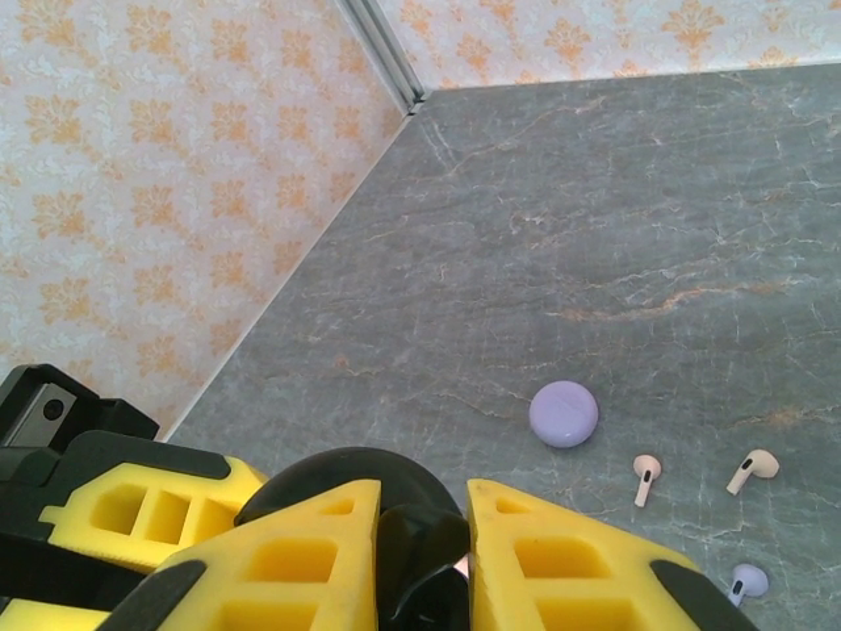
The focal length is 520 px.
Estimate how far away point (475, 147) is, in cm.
63.8
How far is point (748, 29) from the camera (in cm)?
49.3
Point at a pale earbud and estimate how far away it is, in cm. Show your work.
Pixel: (760, 463)
Edges: (732, 478), (774, 457)
Size in the image = √((774 − 732)² + (478 − 457)²) = 47 px
Real size ≈ 2.7 cm
Depth = focal length × real size ÷ size in the image = 520 × 2.7 ÷ 47 = 29.9 cm
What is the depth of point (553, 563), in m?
0.071
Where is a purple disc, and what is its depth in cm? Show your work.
Pixel: (565, 410)
Edges: (530, 414), (597, 414)
Size in the image = 597 − 530 = 67 px
Real size ≈ 4.7 cm
Depth = focal length × real size ÷ size in the image = 520 × 4.7 ÷ 67 = 36.5 cm
